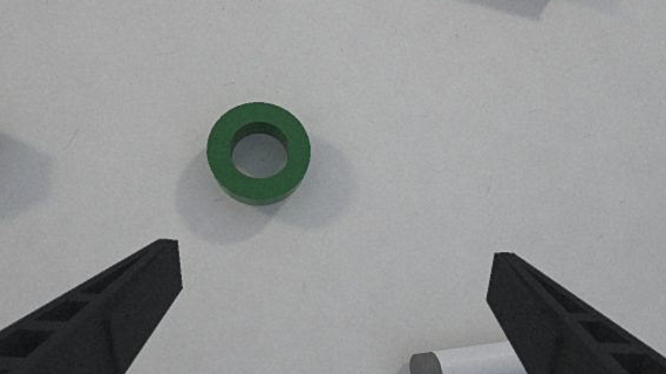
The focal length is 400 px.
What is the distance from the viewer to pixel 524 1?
294 millimetres

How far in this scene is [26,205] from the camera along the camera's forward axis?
0.205 m

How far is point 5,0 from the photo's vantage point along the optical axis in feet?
0.741

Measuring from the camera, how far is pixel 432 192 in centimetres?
24.7

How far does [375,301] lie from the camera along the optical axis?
22.6cm

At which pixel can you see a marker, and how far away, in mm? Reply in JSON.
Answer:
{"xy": [464, 366], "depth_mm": 208}

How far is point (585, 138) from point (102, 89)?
0.312 meters

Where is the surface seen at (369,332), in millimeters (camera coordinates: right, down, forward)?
(21, 81, 222)

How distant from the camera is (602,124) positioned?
0.924ft

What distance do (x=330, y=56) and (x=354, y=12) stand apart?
3.9 cm

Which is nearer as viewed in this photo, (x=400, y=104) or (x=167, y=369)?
(x=167, y=369)

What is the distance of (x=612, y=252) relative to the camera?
0.854 ft

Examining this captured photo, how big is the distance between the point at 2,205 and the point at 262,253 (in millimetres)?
132

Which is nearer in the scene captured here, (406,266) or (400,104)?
(406,266)

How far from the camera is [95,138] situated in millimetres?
218

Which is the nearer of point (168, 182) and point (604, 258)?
point (168, 182)

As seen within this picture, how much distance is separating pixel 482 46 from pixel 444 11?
0.119ft

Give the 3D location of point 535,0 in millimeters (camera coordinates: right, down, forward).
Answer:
(152, -140, 296)
